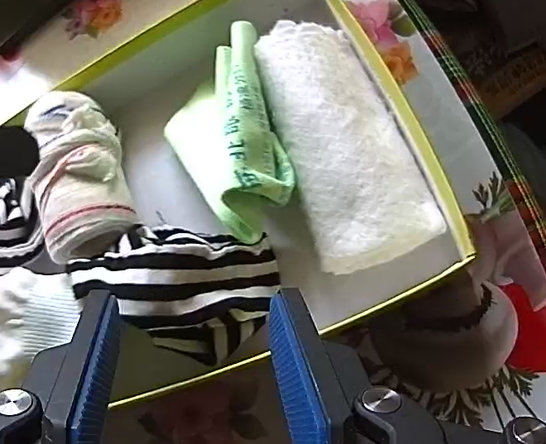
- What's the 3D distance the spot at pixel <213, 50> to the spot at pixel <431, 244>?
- Approx. 138 mm.
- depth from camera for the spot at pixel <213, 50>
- Approx. 236 mm.
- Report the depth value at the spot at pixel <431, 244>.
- Approx. 180 mm.
